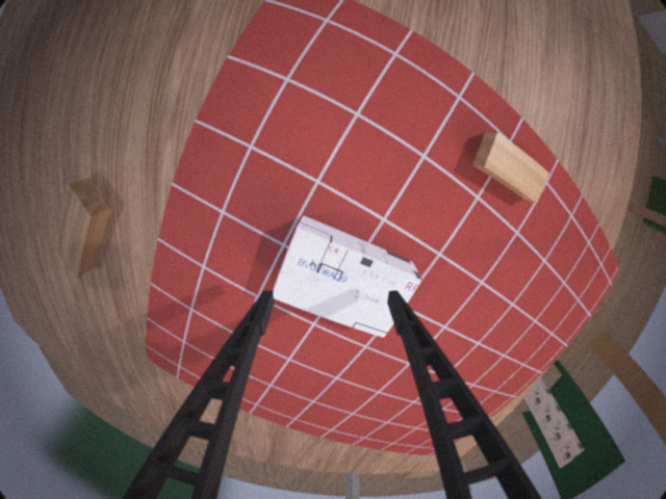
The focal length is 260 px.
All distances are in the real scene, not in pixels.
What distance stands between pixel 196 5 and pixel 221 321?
0.841 feet

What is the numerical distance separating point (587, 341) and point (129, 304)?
116.99 inches

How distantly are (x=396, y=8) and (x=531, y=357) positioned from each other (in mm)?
350

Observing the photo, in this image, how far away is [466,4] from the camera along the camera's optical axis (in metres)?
0.101

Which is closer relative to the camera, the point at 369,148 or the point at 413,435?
the point at 369,148

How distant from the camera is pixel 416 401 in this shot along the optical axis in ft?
0.768

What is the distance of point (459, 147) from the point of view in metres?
0.142

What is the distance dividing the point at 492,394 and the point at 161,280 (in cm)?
37.9

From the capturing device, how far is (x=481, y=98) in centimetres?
12.8

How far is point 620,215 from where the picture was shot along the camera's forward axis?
0.482ft

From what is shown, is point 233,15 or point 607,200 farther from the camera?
point 607,200

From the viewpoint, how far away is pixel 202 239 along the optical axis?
171 mm

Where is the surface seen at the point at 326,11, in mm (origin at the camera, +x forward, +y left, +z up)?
(112, 4, 149)

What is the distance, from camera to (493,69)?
0.119 metres

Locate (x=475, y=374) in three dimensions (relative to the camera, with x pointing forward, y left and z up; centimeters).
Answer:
(21.9, -15.0, -13.2)

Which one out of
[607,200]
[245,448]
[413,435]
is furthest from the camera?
[245,448]

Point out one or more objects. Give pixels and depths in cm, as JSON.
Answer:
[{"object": "box", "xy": [342, 278], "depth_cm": 14.9}, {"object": "block", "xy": [511, 166], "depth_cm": 12.9}]

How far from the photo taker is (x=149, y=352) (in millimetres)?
226
